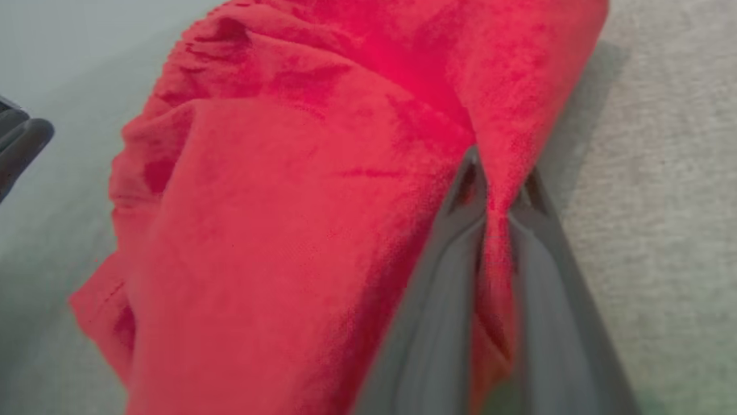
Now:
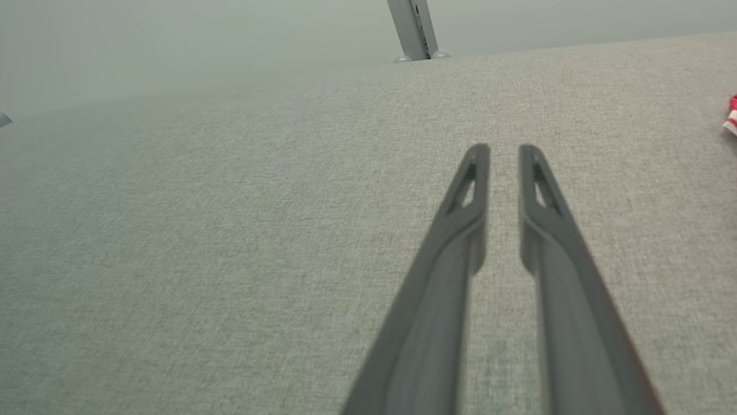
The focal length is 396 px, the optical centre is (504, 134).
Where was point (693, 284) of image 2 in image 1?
out of view
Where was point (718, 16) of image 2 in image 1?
out of view
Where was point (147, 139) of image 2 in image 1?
[111, 87]
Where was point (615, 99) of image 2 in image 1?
out of view
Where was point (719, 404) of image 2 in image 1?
out of view
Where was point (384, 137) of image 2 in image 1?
hidden
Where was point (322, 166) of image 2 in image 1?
hidden
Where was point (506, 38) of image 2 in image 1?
out of view
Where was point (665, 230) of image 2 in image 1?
out of view
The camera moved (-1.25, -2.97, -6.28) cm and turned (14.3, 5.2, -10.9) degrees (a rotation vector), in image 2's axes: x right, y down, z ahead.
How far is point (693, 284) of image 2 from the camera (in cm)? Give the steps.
Same point in image 1: out of view, so can't triangulate
Depth by eye ≈ 16.9 cm
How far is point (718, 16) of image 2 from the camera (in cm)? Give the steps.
Same point in image 1: out of view, so can't triangulate
Depth by eye ≈ 62.2 cm
